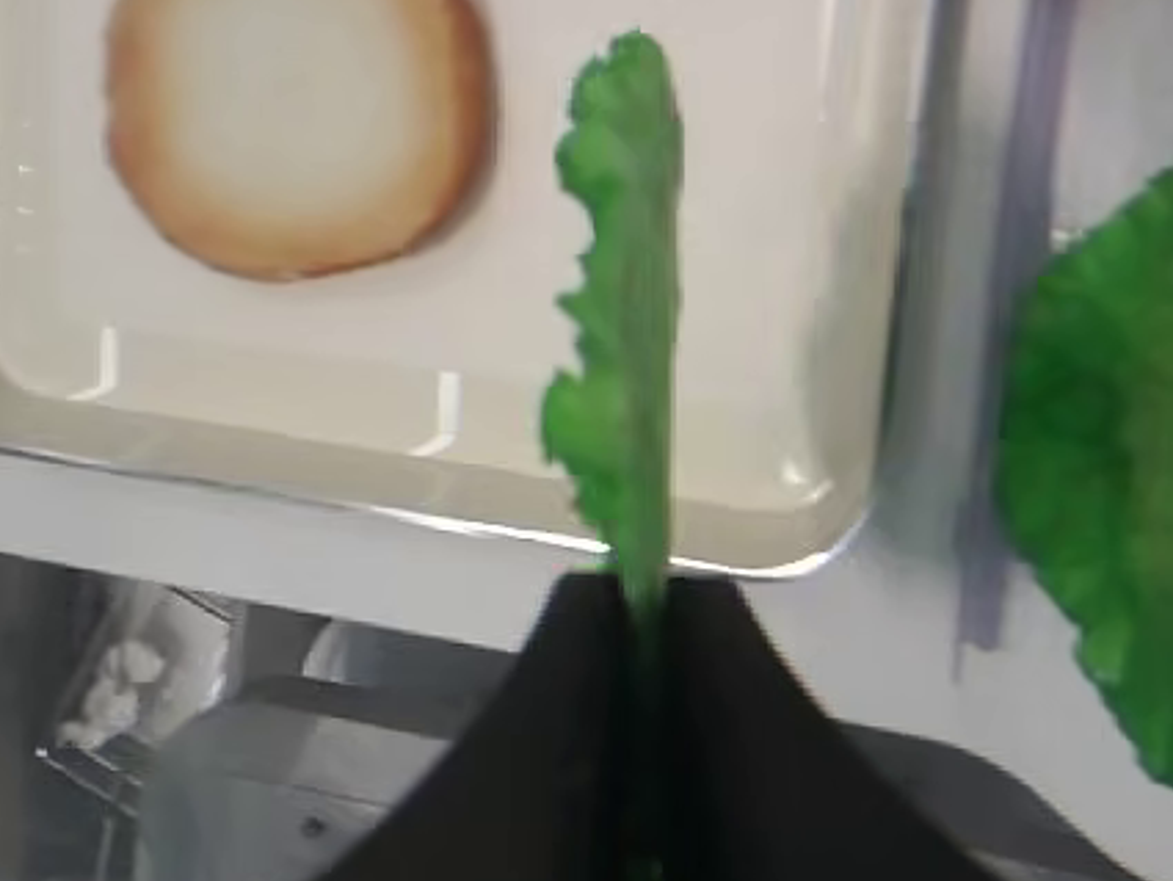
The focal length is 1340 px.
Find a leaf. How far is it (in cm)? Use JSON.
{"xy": [1146, 404], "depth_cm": 24.4}
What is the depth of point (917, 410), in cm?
31.9
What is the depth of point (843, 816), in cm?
7.9
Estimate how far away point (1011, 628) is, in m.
0.320
